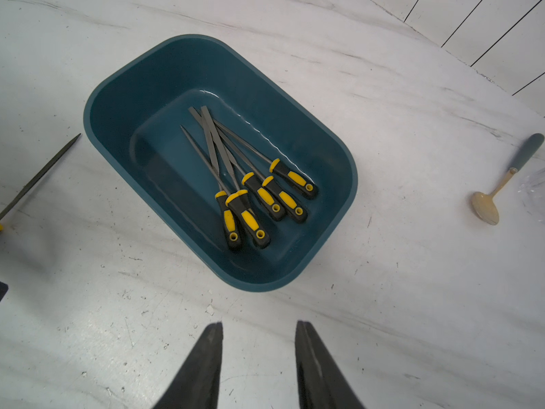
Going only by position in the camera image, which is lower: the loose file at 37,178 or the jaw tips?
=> In the camera image, the jaw tips appear lower than the loose file at 37,178.
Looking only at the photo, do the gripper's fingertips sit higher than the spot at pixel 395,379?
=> Yes.
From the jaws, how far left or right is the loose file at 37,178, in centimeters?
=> Estimate: 24.5 centimeters to the left.
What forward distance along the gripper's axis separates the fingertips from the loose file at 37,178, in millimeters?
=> That'd be 169 millimeters.
